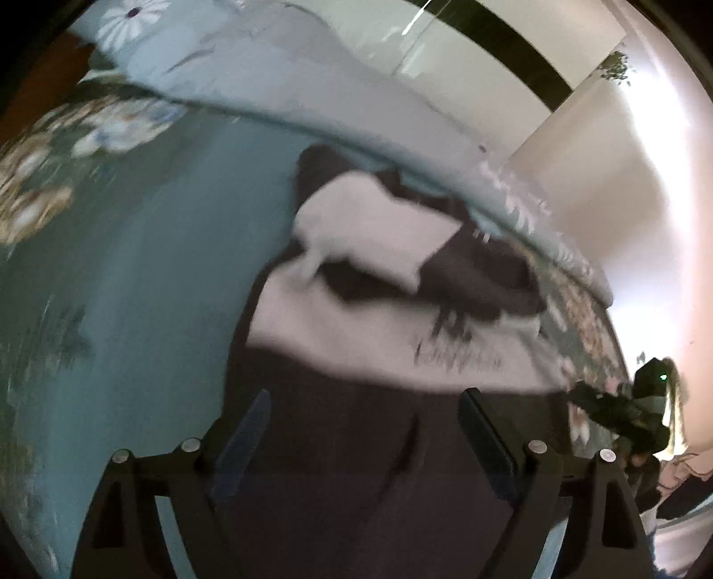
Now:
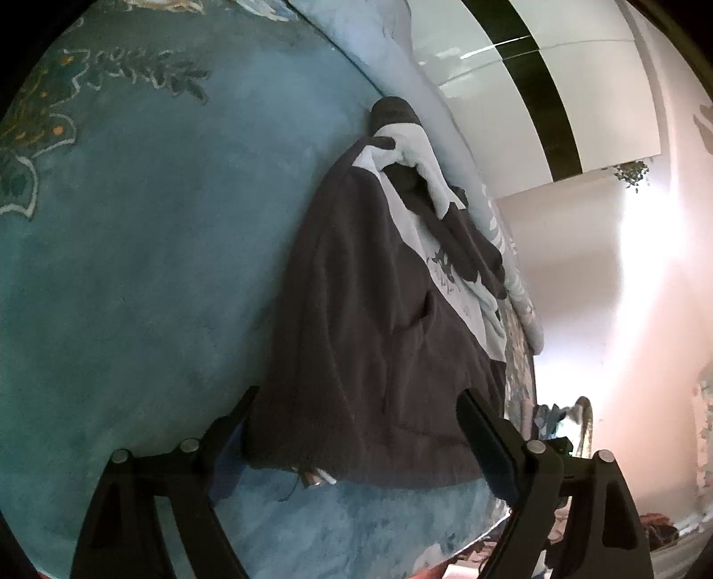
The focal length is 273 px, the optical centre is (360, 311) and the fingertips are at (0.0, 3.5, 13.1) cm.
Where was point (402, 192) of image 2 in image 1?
[352, 289]
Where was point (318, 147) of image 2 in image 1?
[222, 309]
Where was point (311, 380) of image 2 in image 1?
out of view
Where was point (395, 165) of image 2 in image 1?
[324, 266]
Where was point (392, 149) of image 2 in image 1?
[306, 256]
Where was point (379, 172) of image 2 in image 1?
[304, 296]
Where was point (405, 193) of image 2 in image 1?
[357, 288]
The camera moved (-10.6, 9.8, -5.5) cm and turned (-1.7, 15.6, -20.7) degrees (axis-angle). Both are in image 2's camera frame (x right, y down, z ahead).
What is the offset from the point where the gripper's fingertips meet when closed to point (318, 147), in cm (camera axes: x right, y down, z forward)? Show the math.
In image 1: (222, 309)
Lens distortion: large, but it has little effect on this depth
Without the rotation = (222, 309) rotated by (1.7, -15.6, 20.7) degrees = (126, 226)
Disparity in x = 126 − 318 = -192 px
Pixels from centre = 126 − 360 = -234 px
Depth = (focal length × move right − pixels from centre × move ahead) / disparity = (273 × (-10.6) − (-234) × (-5.5)) / (-192) = (-2893.8 − 1287) / (-192) = -4180.8 / (-192) = 21.8 cm
Right of the camera ≈ -3.8 cm
Down from the camera ≈ -15.2 cm
Offset = (right, down, depth) − fingertips = (-3.8, -15.2, 21.8) − (0.0, 3.5, 13.1) = (-3.8, -18.7, 8.7) cm
Between the fingers? no
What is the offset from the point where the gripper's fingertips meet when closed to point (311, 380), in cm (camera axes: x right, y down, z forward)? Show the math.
In image 1: out of view, so can't triangulate
Depth by eye ≈ 10.5 cm
Right of the camera = (x − centre x) × depth / focal length = (311 − 360) × 10.5 / 273 = -1.9 cm
Down from the camera = (y − centre y) × depth / focal length = (380 − 311) × 10.5 / 273 = 2.7 cm
Offset = (right, down, depth) − fingertips = (-1.9, 2.7, 10.5) − (0.0, 3.5, 13.1) = (-1.9, -0.8, -2.6) cm
Between the fingers? maybe
